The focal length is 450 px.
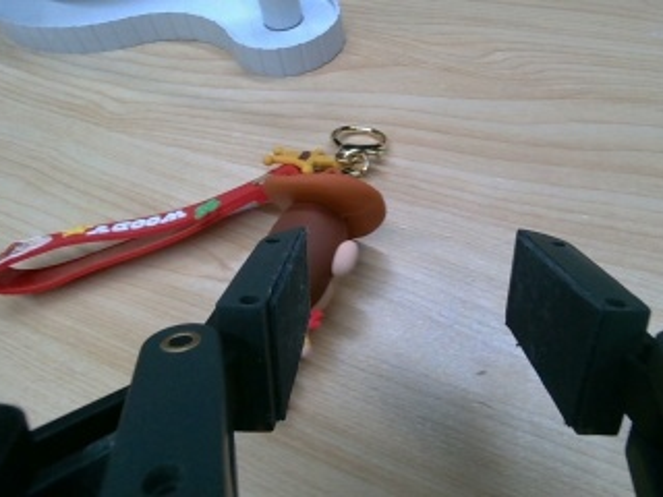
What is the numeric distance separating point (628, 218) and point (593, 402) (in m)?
0.107

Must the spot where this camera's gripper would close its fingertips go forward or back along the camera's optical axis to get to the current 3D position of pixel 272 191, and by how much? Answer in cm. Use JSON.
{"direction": "forward", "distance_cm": 2.2}

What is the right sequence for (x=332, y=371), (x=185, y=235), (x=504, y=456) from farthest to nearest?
(x=185, y=235) → (x=332, y=371) → (x=504, y=456)

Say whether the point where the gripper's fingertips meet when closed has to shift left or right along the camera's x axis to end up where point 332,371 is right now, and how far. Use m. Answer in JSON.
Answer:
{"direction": "left", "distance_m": 0.019}

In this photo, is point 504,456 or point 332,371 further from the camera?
point 332,371

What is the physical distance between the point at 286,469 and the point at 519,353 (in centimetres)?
7.3

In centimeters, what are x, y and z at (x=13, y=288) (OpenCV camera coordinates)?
(-10.4, 1.3, 15.7)

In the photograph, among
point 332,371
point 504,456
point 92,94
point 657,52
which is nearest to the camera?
point 504,456

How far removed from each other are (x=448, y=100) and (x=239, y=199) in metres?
0.105

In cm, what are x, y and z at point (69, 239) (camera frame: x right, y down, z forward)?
(-8.6, -0.3, 15.6)

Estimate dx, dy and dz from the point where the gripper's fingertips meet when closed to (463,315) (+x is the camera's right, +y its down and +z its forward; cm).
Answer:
(2.3, 1.5, 2.8)

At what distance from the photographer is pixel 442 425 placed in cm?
12.1

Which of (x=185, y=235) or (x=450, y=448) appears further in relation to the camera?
(x=185, y=235)

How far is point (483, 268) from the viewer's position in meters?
0.148

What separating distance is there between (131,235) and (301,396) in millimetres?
81

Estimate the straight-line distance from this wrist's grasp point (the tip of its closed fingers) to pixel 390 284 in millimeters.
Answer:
38

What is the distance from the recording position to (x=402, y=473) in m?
0.116

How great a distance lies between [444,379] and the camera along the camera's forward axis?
128 millimetres

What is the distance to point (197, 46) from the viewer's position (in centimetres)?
24.9

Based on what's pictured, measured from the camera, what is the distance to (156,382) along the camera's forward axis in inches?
2.44

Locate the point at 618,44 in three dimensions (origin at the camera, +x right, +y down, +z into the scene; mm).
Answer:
(140, -100, 207)

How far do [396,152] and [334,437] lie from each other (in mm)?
113

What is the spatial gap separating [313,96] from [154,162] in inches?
3.01

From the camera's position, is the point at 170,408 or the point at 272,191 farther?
the point at 272,191

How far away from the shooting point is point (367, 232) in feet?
0.487

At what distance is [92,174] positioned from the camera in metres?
0.200

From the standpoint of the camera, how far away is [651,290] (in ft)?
0.440
